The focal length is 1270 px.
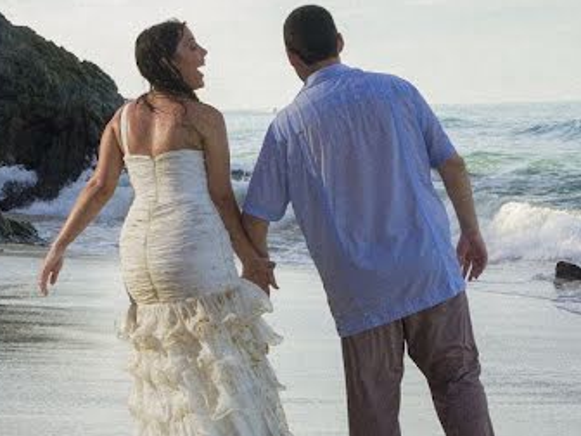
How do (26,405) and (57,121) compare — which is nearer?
(26,405)

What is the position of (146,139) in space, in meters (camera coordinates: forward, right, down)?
(4.79, -0.54, -0.29)

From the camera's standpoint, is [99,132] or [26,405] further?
[99,132]

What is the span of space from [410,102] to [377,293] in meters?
0.72

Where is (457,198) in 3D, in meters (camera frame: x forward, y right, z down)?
(4.61, 0.61, -0.07)

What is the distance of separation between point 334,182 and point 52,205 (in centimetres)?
2350

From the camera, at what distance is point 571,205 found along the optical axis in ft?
100

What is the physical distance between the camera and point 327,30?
16.0 ft

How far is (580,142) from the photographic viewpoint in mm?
47471

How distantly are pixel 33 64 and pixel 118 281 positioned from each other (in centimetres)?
1545

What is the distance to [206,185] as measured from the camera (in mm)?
4822

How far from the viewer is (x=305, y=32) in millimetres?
4844

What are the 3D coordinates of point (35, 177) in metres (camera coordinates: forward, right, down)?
(28.14, -5.60, -0.89)

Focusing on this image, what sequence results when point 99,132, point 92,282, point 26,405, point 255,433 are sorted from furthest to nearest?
point 99,132 → point 92,282 → point 26,405 → point 255,433

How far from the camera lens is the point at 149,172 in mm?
4796

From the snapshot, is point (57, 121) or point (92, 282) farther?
point (57, 121)

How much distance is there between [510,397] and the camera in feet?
26.3

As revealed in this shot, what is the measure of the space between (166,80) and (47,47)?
2531 cm

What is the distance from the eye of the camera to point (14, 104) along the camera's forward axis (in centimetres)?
2810

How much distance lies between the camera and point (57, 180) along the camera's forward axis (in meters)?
28.4

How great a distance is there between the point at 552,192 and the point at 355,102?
93.0 feet

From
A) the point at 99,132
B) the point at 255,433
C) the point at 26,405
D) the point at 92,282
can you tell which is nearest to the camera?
the point at 255,433

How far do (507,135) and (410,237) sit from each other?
51343 mm
